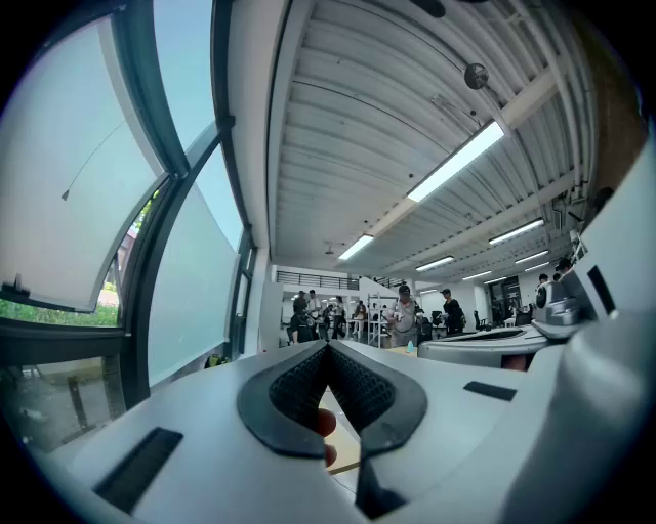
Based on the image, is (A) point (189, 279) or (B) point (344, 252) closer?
(A) point (189, 279)

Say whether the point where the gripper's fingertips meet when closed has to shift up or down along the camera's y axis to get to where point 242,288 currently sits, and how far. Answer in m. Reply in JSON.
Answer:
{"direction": "down", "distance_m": 0.342}

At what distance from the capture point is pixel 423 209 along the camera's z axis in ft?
7.172

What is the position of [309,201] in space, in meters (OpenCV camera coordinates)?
(-0.262, -0.982, 2.222)

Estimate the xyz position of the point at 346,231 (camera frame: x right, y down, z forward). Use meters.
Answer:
(0.406, -0.681, 3.011)

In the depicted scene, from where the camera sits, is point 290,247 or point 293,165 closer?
point 293,165

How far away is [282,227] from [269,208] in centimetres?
80.5

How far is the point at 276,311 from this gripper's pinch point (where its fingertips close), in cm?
307.1

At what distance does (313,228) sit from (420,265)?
3119 millimetres

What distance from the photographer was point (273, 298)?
295.9 cm

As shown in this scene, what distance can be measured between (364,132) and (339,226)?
1.745 m

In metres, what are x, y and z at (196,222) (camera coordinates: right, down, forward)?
(-0.991, -0.333, 0.955)

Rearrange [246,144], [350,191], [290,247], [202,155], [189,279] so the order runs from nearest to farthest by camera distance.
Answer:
[202,155], [189,279], [246,144], [350,191], [290,247]

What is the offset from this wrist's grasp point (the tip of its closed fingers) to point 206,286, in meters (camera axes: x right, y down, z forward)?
(-1.130, 0.134, 1.127)

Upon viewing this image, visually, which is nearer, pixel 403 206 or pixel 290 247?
pixel 403 206

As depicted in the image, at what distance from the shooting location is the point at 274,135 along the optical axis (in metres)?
1.130

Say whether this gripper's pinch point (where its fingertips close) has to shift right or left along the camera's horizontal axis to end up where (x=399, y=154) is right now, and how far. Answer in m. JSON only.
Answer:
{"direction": "right", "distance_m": 0.776}

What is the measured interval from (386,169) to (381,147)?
29.9cm

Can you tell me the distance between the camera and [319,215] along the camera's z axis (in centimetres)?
255.0

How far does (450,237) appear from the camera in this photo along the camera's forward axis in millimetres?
2897

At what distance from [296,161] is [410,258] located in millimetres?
3852

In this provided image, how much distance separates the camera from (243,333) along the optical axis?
2.579m

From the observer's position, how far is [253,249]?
3132mm

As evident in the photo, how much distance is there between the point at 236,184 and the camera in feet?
4.997

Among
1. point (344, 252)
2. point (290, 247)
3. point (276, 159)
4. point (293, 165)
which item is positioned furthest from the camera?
point (290, 247)

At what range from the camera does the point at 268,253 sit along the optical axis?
10.806ft

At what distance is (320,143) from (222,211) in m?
1.264
